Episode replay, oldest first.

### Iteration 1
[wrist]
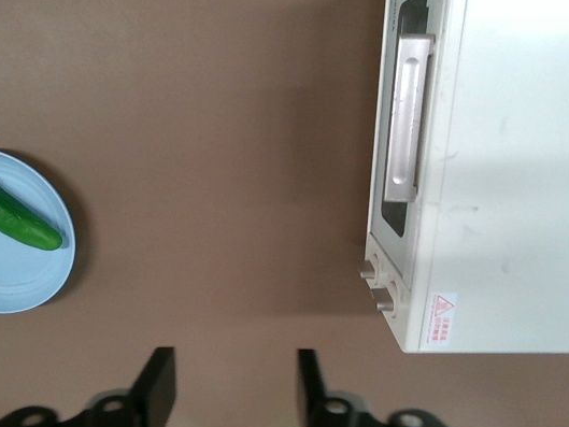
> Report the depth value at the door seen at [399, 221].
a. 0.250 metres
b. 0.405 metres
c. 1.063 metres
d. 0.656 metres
b. 0.405 metres
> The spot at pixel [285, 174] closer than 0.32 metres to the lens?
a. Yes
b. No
b. No

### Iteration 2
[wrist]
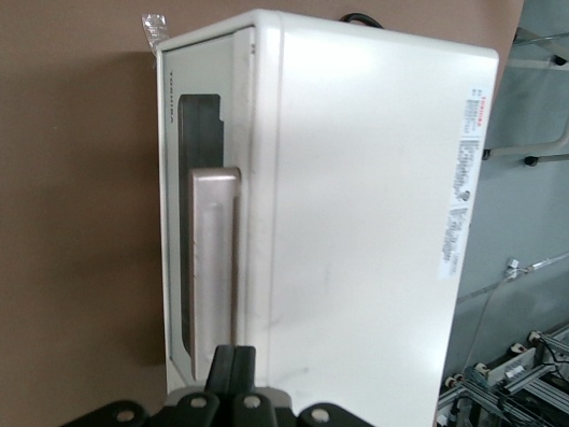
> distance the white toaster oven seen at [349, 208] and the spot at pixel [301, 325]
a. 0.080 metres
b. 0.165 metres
a. 0.080 metres
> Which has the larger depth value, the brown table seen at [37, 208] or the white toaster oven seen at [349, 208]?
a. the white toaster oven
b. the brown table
b. the brown table
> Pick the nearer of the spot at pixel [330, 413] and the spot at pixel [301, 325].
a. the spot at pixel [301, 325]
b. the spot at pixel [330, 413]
b. the spot at pixel [330, 413]
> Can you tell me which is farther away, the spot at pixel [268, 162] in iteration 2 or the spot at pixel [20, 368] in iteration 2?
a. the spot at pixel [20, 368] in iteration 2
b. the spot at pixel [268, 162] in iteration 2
a. the spot at pixel [20, 368] in iteration 2
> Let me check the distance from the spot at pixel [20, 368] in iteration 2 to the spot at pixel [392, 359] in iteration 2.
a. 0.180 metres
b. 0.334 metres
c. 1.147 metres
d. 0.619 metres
b. 0.334 metres
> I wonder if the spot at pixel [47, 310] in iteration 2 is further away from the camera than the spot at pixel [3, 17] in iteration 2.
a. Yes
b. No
a. Yes
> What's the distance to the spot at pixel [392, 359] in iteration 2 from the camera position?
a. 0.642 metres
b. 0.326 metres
b. 0.326 metres
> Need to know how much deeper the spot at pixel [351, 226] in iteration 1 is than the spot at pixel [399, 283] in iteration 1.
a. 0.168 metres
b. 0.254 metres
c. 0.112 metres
a. 0.168 metres
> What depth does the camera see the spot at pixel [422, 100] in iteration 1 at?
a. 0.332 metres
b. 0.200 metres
a. 0.332 metres
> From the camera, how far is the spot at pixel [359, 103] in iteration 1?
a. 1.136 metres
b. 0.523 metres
b. 0.523 metres
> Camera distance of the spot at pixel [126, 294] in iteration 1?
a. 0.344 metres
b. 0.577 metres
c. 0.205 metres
b. 0.577 metres
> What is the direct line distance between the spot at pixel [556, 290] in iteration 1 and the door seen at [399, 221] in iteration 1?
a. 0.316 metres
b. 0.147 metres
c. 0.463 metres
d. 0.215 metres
b. 0.147 metres
